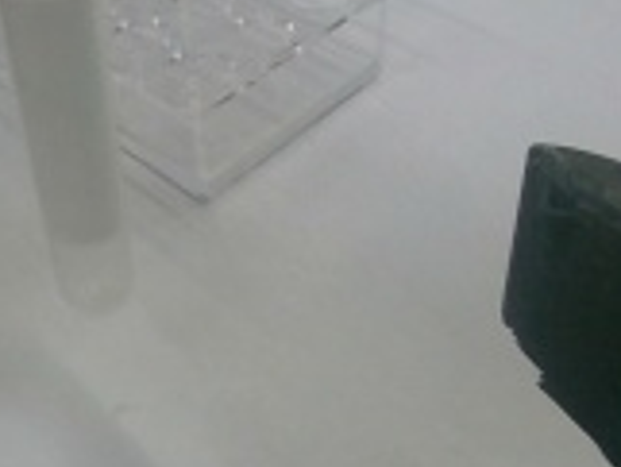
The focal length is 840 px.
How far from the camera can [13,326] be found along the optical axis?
0.689 ft

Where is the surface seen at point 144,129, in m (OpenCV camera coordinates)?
(-0.053, -0.033, 0.261)

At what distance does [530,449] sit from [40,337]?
0.118 m

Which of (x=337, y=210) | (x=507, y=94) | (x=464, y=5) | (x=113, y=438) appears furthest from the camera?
(x=464, y=5)

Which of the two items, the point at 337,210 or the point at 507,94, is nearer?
the point at 337,210

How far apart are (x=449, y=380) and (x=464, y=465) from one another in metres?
0.021

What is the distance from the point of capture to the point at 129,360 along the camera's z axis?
0.205m

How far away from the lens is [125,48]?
0.249m

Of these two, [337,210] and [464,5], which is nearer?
[337,210]

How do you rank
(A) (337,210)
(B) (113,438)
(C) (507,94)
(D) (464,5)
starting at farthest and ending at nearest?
1. (D) (464,5)
2. (C) (507,94)
3. (A) (337,210)
4. (B) (113,438)

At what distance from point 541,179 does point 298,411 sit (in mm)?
115

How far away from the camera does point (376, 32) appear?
0.977ft

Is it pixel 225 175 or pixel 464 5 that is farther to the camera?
pixel 464 5

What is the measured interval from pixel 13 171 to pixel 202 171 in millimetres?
60

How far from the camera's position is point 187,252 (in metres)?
0.229

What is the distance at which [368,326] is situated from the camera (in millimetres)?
215

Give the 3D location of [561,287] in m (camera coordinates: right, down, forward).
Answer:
(0.026, 0.006, 0.096)

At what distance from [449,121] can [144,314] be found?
0.375ft

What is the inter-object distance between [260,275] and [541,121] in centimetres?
10.4

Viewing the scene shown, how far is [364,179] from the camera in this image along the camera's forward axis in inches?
9.83

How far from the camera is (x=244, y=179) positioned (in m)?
0.249

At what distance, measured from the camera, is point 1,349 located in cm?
20.5

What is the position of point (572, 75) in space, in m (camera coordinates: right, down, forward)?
(0.082, -0.051, 0.284)
